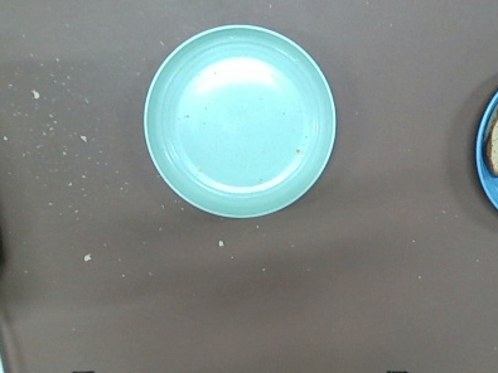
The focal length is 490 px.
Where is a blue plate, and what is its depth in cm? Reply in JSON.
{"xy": [240, 121], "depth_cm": 52.4}
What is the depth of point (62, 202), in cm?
53.4
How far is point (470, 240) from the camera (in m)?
0.571
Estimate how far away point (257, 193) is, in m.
0.537
